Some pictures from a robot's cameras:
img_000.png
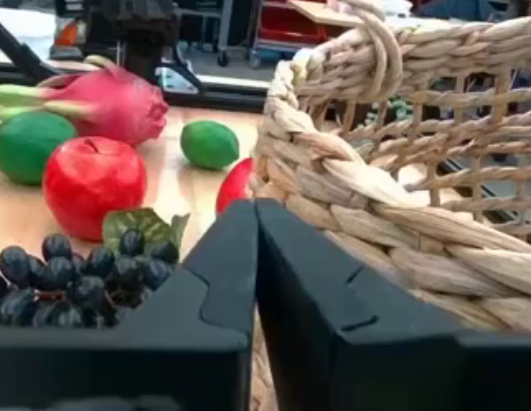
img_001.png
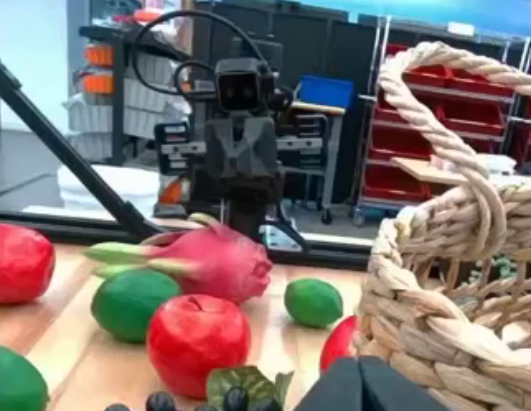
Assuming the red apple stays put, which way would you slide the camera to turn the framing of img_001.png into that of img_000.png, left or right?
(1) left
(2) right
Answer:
2
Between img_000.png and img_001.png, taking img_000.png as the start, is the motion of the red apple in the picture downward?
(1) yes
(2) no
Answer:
1
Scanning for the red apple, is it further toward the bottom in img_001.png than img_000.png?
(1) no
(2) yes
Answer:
2
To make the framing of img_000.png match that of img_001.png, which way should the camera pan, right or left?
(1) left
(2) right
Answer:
1
